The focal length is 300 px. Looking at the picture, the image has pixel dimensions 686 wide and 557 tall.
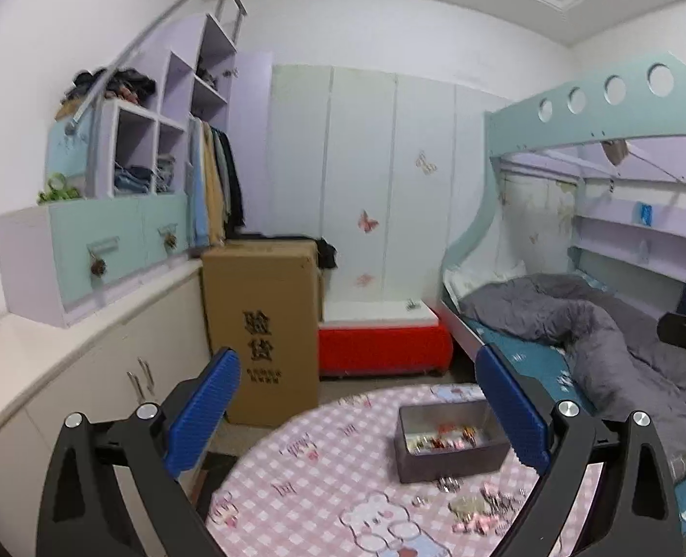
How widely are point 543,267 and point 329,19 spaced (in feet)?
7.586

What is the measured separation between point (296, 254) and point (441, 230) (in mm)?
1082

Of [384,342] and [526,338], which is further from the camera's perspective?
[384,342]

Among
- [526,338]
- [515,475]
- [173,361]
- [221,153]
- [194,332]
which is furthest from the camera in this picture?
[221,153]

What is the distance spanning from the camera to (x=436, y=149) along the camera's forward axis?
5.467ft

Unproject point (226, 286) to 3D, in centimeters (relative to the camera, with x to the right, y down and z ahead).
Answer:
(-44.7, 3.3, 109.2)

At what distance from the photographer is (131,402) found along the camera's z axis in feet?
1.948

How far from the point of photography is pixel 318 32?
4.683 ft

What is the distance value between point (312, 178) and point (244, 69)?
0.818 m

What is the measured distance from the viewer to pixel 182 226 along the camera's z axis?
42.91 inches

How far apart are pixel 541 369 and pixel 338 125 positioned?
164.2cm

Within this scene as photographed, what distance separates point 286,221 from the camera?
5.713 feet

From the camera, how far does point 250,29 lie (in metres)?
1.379

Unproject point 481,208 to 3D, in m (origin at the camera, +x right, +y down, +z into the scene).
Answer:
(0.892, -0.447, 1.756)

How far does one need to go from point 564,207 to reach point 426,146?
120.2 cm

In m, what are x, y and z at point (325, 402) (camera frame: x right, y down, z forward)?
(-0.094, 0.647, 1.481)

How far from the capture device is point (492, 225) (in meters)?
1.800

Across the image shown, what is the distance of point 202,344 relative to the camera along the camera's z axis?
3.625ft

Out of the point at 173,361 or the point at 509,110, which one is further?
the point at 509,110

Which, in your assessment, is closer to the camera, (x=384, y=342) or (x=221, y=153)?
(x=221, y=153)

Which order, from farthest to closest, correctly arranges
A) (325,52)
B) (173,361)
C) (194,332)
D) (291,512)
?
(325,52) > (194,332) > (173,361) > (291,512)

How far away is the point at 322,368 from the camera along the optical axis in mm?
1599

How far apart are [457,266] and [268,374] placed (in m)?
1.323
